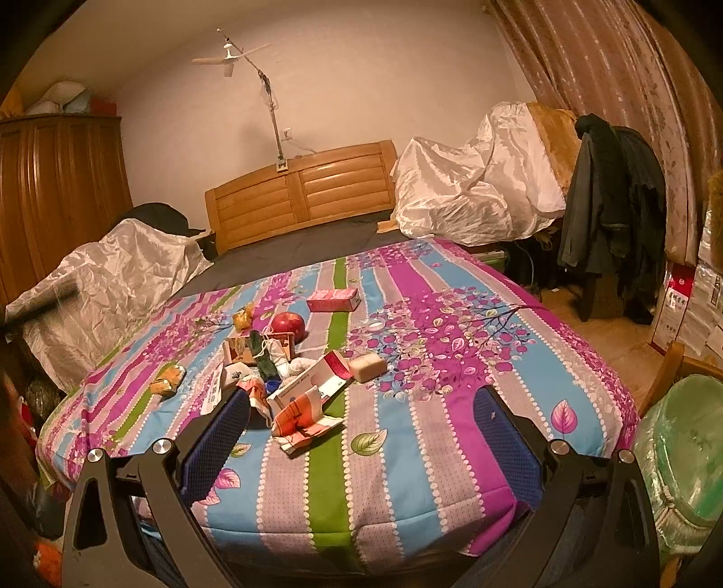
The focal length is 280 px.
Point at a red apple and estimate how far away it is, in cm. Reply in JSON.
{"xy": [288, 324], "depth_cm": 59.3}
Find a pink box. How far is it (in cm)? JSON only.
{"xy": [333, 300], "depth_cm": 70.5}
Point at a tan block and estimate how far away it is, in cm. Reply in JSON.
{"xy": [368, 367], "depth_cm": 43.4}
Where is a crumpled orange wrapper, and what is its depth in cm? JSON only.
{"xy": [301, 419], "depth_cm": 35.9}
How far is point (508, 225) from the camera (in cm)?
123.2
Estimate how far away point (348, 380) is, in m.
0.445
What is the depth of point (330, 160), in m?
1.842
